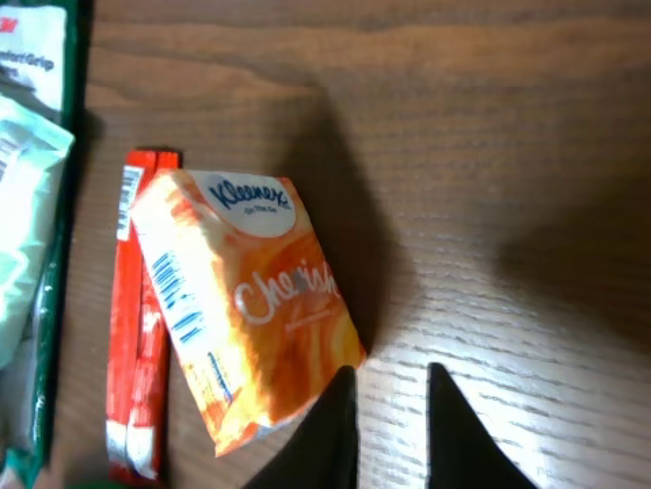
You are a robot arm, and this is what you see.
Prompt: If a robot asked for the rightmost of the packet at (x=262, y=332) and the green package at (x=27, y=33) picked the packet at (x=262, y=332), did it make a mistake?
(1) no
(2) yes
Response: (1)

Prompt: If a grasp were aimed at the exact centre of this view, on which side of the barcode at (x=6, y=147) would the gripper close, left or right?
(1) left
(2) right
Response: (2)

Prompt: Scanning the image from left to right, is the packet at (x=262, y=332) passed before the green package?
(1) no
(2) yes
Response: (1)

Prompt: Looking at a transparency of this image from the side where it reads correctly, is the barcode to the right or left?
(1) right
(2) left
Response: (2)

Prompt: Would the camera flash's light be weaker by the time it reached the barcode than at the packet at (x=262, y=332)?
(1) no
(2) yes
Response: (2)

